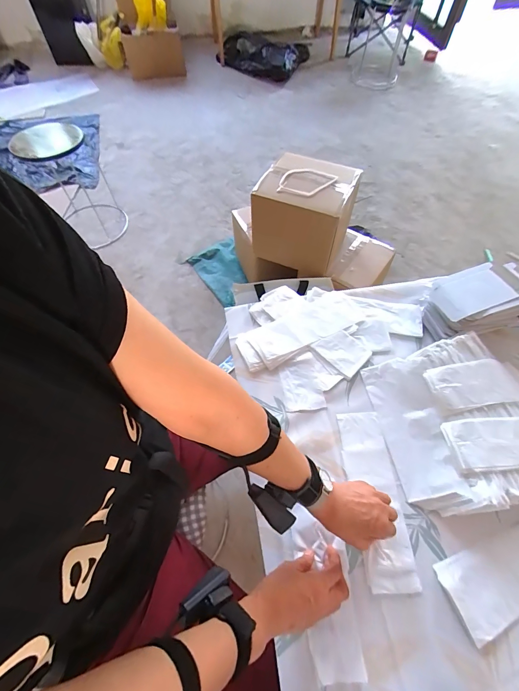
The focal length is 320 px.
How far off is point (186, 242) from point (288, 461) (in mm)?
1478

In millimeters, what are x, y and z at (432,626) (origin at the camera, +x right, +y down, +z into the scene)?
(248, 403, 457)

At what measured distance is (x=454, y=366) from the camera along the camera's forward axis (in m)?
0.586

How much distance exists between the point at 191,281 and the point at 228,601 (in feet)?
4.307

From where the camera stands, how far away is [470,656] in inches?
17.27

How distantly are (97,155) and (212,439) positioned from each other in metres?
2.479

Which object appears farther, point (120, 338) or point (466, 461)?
point (466, 461)

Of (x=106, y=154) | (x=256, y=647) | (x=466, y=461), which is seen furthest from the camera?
(x=106, y=154)

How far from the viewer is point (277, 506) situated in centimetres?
42.8

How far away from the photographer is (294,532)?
1.679 feet

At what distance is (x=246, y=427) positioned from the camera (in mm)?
360

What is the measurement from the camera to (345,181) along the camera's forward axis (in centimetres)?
103.3

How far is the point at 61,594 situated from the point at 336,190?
1077 mm

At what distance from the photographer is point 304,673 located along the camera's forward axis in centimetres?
43.2

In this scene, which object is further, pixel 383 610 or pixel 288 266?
pixel 288 266

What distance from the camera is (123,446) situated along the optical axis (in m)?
0.271

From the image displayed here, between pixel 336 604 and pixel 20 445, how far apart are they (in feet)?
1.490

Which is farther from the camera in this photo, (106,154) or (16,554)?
(106,154)

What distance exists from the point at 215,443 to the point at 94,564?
14.9 centimetres

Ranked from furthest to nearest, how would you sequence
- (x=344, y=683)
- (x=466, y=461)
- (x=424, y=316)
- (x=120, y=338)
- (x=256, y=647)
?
1. (x=424, y=316)
2. (x=466, y=461)
3. (x=344, y=683)
4. (x=256, y=647)
5. (x=120, y=338)

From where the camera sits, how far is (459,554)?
50.0 cm

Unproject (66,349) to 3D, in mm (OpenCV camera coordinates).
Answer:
(-132, 3, 219)

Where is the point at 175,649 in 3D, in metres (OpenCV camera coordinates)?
(-0.084, 0.305, 0.320)
